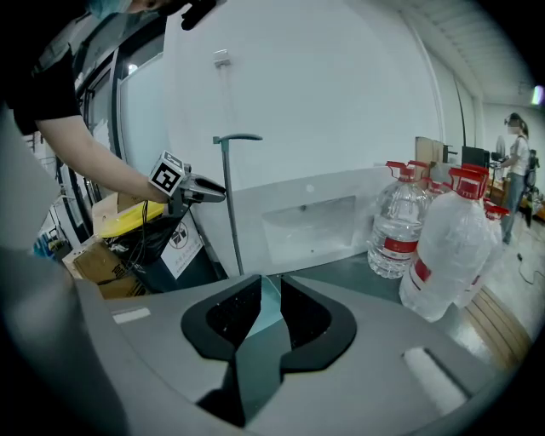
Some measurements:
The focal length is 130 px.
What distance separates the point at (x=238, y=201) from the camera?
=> roughly 0.507 meters
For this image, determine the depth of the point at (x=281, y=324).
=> roughly 0.432 meters
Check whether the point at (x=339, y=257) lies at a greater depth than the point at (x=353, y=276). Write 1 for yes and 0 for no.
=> 1
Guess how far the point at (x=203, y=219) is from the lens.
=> roughly 0.529 meters
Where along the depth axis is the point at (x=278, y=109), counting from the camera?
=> roughly 0.545 meters
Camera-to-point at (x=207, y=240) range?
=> roughly 0.623 meters
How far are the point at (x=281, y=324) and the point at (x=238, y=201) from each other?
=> roughly 0.542 meters
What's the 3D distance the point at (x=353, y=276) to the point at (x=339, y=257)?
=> roughly 0.140 meters
